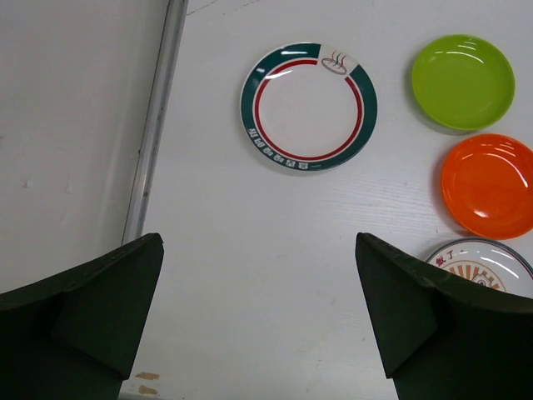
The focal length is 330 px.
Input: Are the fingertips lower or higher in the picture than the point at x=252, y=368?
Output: Higher
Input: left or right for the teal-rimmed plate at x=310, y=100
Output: Right
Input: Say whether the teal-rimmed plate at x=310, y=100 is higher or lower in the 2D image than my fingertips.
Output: Higher
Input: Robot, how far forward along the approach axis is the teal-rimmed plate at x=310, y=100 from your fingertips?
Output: Around 34.6 cm
